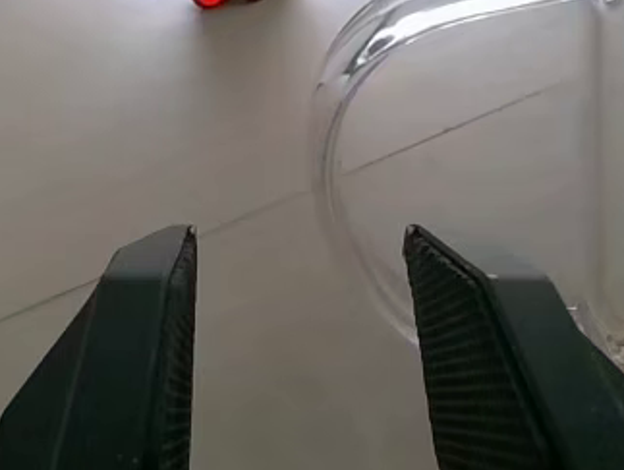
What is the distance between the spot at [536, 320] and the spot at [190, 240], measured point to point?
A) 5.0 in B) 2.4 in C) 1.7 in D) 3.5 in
C)
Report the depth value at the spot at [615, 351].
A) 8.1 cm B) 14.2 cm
B)
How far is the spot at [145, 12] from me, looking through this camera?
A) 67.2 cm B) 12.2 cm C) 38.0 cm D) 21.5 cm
C)
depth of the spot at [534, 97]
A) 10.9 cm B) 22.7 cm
B)
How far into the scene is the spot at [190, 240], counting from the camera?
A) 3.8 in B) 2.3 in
A)
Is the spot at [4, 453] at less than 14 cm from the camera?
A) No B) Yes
B)
